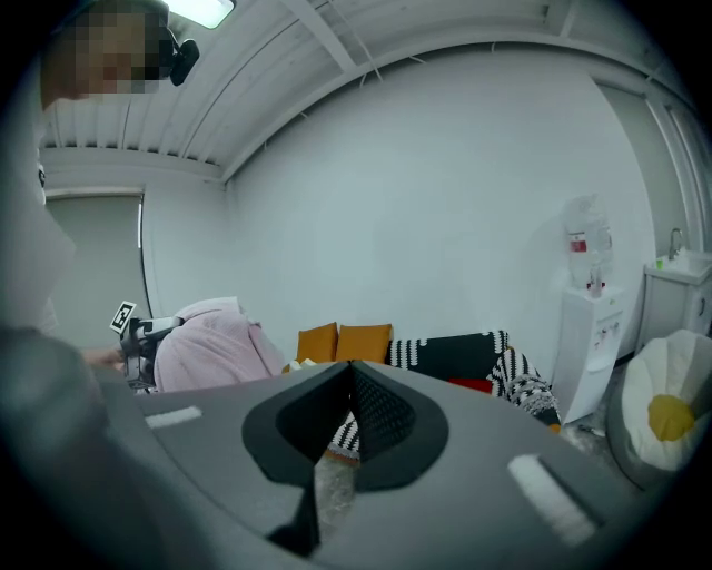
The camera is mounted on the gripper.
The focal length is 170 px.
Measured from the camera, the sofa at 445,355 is 94 centimetres away.
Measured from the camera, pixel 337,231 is 124 centimetres away.
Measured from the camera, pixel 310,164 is 125 centimetres away.
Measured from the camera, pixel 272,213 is 152 centimetres away.
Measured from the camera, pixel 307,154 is 125 centimetres away.
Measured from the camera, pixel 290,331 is 162 centimetres away.
